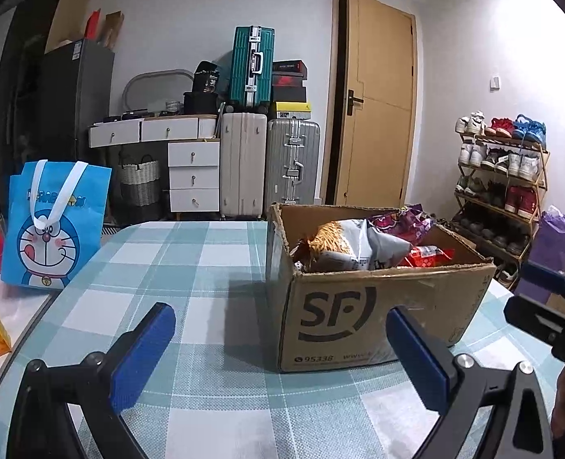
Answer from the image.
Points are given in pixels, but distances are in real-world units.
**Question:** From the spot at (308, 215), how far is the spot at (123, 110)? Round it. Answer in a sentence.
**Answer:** A straight line from the spot at (308, 215) to the spot at (123, 110) would be 284 cm long.

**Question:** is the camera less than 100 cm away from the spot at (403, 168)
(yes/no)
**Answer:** no

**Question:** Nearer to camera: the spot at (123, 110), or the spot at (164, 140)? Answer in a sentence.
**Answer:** In the comparison between the spot at (123, 110) and the spot at (164, 140), the closer to the camera is the spot at (164, 140).

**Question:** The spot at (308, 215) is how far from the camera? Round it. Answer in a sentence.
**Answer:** The z-distance from the camera to the spot at (308, 215) is 36 cm.

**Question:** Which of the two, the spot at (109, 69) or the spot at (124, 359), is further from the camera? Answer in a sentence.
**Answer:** Between the spot at (109, 69) and the spot at (124, 359), the one lying at greater depth is the spot at (109, 69).

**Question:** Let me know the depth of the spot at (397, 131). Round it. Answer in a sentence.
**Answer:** The spot at (397, 131) sits 269 cm from the camera.

